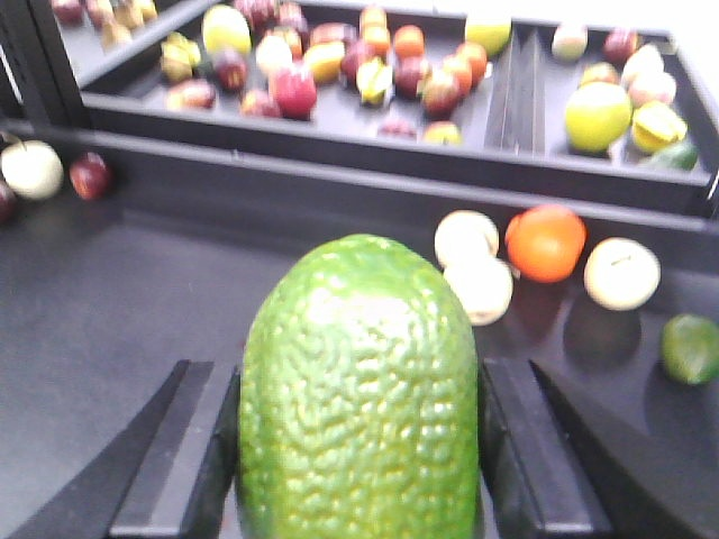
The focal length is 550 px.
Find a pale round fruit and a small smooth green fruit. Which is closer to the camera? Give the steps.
Pale round fruit: at (33, 168), depth ≈ 82.7 cm
Small smooth green fruit: at (691, 349), depth ≈ 57.6 cm
Depths: 57.6 < 82.7
Closer to the camera: small smooth green fruit
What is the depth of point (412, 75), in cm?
112.6
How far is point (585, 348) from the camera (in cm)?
64.1
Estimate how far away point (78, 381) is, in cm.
59.6
